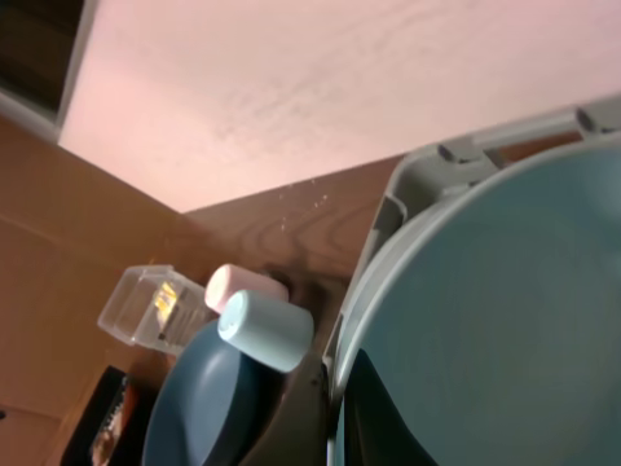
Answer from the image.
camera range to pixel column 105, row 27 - 534 millimetres
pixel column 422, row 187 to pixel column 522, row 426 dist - 218 millimetres
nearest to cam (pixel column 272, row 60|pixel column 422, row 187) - Pixel column 422, row 187
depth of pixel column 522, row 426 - 128 millimetres
